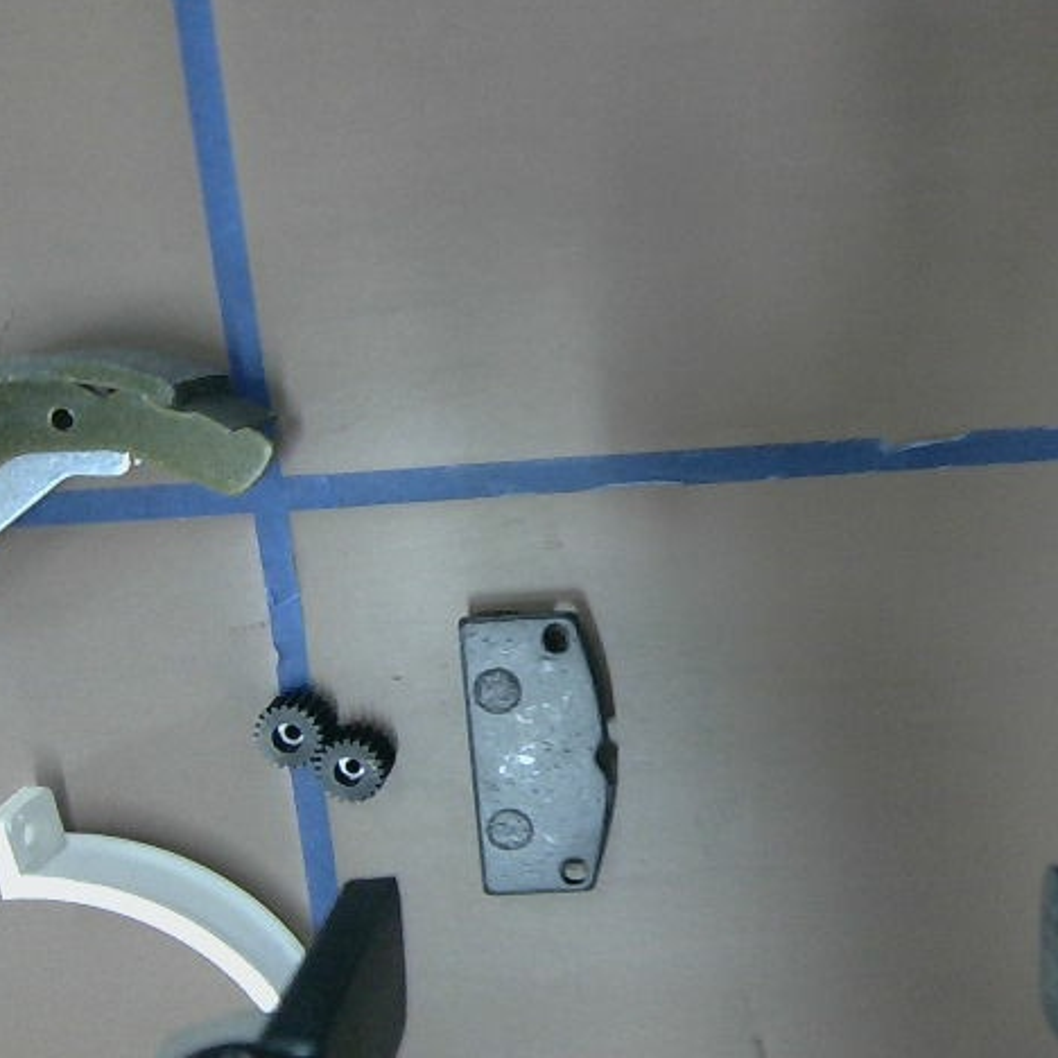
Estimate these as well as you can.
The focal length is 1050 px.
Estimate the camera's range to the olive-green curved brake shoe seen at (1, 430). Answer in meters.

Somewhere near 0.28 m.

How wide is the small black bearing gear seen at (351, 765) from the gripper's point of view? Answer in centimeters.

My estimate is 2 cm.

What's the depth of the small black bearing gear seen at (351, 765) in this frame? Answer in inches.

The depth is 13 in.

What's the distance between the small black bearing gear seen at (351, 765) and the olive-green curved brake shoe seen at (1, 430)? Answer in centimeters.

Close to 14 cm.

